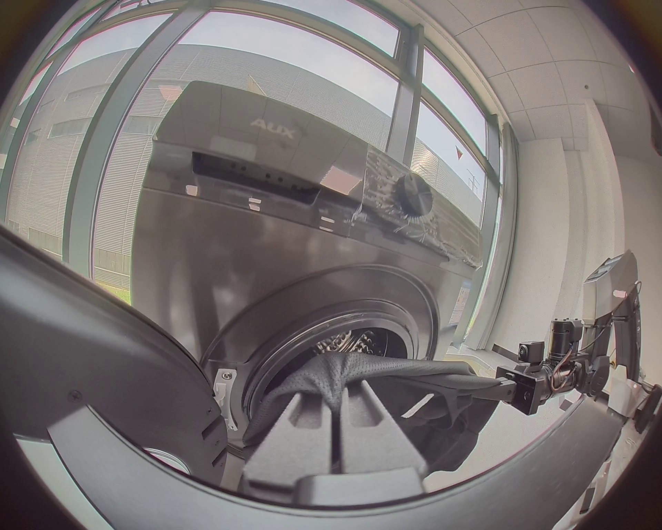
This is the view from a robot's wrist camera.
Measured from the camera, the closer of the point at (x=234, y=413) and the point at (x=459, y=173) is the point at (x=234, y=413).
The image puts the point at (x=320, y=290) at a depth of 19.6 cm.
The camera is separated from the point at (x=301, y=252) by 17.4 cm.
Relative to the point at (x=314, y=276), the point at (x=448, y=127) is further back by 86.9 cm.
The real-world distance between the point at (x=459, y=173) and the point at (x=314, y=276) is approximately 167.2 cm.
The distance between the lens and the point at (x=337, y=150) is 16.5 cm.
